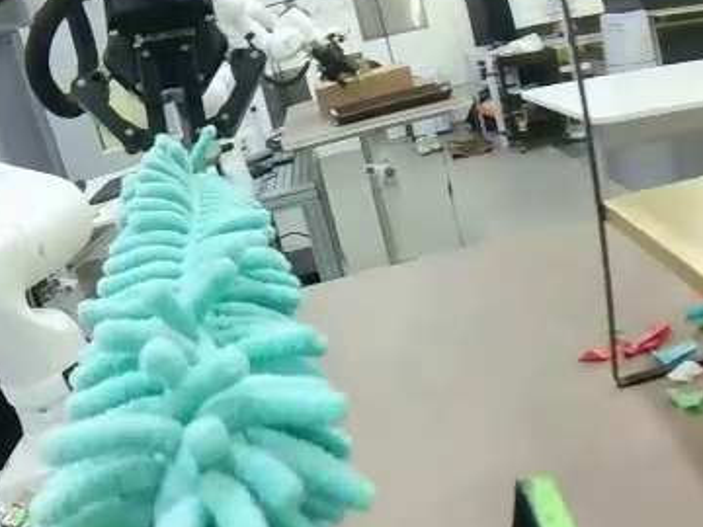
Question: Roughly how far is pixel <594, 108> from pixel <32, 121> in the actual scene? Reply in plain English.
Answer: Roughly 4.85 m in a straight line.

Question: If you measured straight from pixel <549, 362> to pixel <67, 141> with a ruler, what would you get? Reply in plain English.
Answer: Roughly 5.62 m.

Question: So how far away from us is pixel <645, 408> in this picture? Reply in plain English.
Answer: I'd say 0.52 m.

Question: Find the distance between pixel <549, 362> and the camera. Reply in plain English.
Answer: It's roughly 0.62 m from the lens.

Question: Depth estimate for pixel <67, 141>, please. Reply in plain English.
Answer: The camera is 5.50 m from pixel <67, 141>.

Question: Distance from camera: which is greater, pixel <594, 108> or pixel <51, 348>? Reply in plain English.
Answer: Pixel <594, 108> sits farther back.

